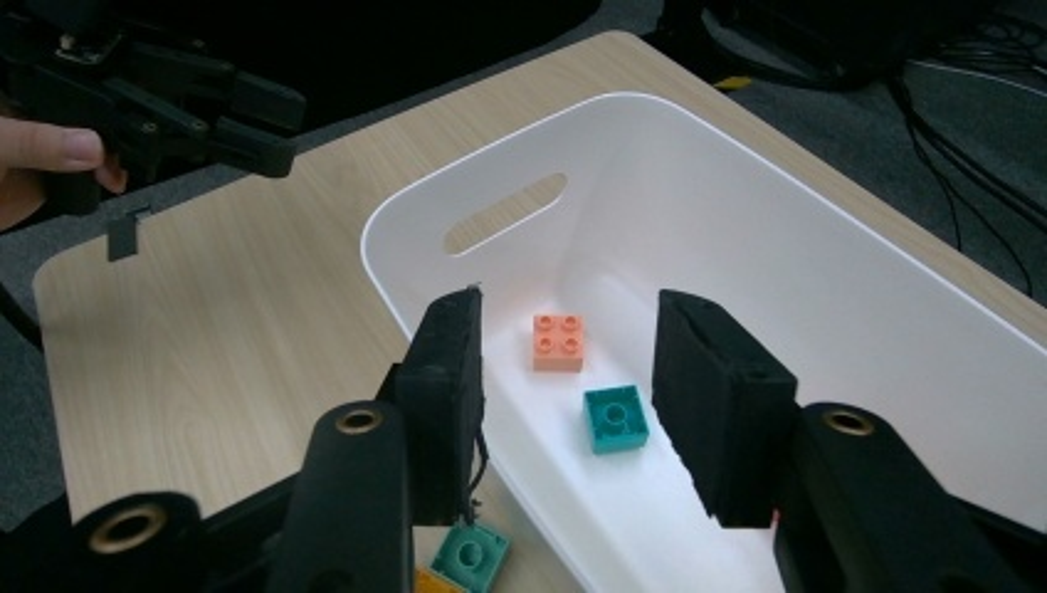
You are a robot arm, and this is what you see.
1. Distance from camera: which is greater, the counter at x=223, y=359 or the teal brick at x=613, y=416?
The counter.
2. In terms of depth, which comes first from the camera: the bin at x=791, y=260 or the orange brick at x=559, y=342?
The bin.
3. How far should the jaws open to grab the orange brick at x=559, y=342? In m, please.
0.031 metres.
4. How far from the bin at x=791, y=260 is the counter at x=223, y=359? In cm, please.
35.7 centimetres.
